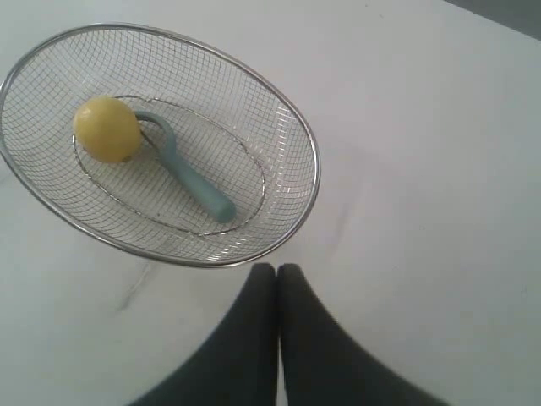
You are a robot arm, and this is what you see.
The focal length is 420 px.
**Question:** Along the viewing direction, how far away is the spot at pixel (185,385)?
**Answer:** Around 64 mm

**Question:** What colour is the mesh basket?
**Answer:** The mesh basket is a silvery metallic colour.

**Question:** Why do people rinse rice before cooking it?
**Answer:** Rinsing rice washes off surface starch, so the grains stick together less.

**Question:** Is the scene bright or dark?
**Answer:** The scene is fairly bright, with soft, even lighting.

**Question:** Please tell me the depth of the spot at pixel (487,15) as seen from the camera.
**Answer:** Around 586 mm

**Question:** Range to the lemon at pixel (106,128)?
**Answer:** Around 388 mm

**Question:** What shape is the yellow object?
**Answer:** The yellow object is roughly round, like a ball.

